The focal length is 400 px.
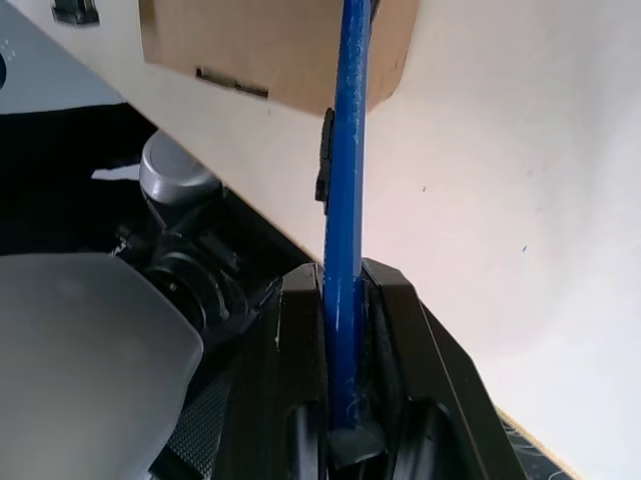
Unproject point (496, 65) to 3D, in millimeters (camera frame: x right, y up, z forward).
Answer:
(79, 74, 170)

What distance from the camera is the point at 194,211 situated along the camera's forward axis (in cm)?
41.7

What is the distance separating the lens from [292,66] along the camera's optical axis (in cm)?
14.3

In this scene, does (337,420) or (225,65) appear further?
(225,65)

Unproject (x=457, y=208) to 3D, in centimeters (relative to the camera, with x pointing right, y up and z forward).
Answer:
(7.6, 1.5, 21.1)

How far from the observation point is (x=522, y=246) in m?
0.204

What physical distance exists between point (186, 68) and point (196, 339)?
8.78 inches

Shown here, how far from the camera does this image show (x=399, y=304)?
0.070 meters

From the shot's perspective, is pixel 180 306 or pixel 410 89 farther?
pixel 180 306

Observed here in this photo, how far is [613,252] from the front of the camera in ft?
0.608

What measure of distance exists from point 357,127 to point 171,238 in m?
0.346

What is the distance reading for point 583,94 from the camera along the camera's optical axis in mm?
161

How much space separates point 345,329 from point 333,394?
1.1 centimetres

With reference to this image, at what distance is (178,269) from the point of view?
14.39 inches

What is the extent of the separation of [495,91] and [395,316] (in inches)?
5.87

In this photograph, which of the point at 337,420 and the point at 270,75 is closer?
the point at 337,420

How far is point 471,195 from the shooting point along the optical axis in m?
0.204

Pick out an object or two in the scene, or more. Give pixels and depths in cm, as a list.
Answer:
- box (270, 39): 14.2 cm
- cutter (345, 150): 8.2 cm
